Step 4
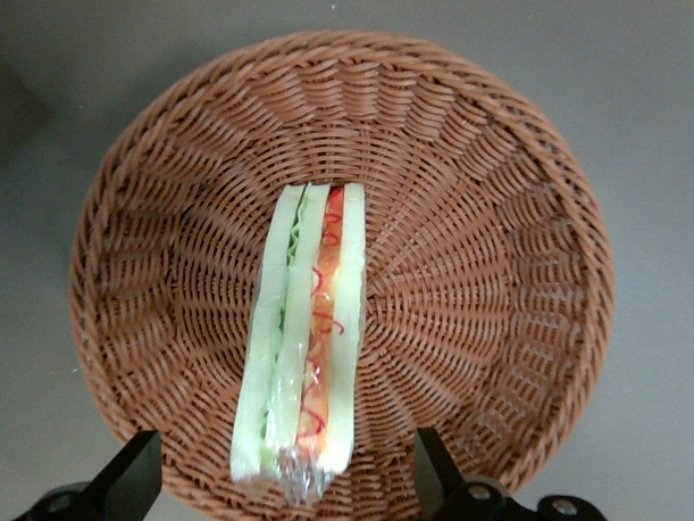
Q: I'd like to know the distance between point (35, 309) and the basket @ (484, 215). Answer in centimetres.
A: approx. 29.8 cm
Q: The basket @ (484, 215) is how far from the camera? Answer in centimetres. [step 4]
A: approx. 27.1 cm
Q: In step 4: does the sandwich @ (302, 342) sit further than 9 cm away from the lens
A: yep
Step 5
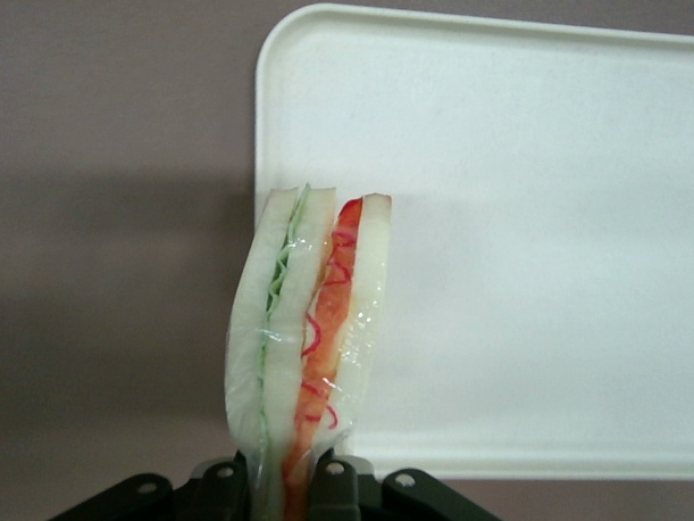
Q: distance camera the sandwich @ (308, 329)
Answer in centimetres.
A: approx. 13.6 cm
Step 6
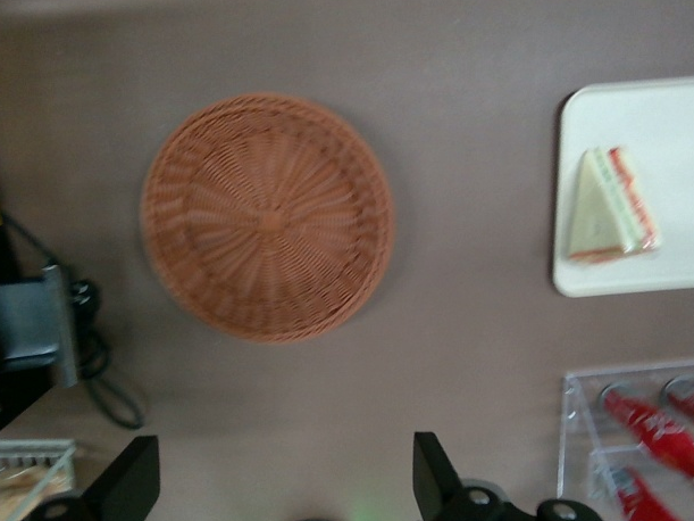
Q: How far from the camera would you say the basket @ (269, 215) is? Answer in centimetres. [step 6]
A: approx. 55.7 cm
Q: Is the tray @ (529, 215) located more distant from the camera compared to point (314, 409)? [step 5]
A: yep
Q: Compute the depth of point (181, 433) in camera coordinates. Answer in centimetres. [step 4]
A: approx. 27.1 cm
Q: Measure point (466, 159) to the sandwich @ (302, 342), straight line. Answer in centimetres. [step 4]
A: approx. 14.6 cm
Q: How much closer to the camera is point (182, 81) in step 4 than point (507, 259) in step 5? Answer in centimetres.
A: 3.3 cm
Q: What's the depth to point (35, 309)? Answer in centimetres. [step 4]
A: approx. 29.2 cm
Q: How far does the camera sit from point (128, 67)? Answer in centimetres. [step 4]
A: approx. 26.5 cm
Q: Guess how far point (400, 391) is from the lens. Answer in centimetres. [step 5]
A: approx. 27.2 cm
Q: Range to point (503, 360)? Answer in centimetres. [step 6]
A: approx. 62.1 cm
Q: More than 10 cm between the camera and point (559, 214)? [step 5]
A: yep
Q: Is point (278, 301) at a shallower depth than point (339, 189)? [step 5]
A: yep
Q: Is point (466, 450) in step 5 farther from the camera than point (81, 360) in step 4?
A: yep
